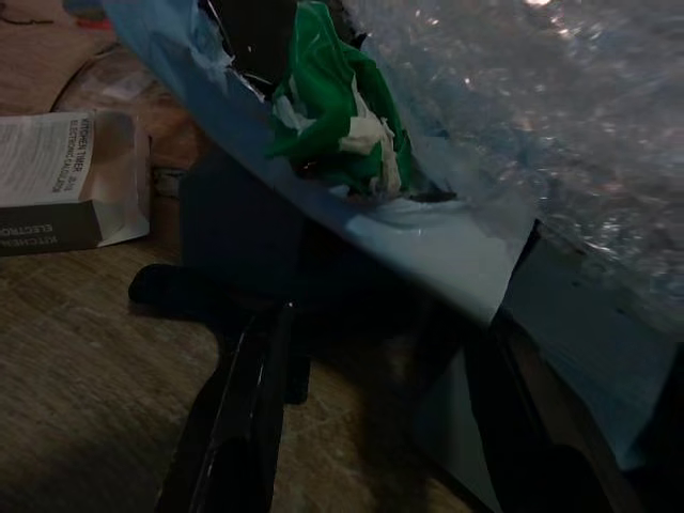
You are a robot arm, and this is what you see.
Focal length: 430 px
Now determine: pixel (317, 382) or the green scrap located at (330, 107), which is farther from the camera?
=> Pixel (317, 382).
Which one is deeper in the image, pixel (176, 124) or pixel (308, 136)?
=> Pixel (176, 124).
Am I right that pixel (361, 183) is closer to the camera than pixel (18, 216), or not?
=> Yes.
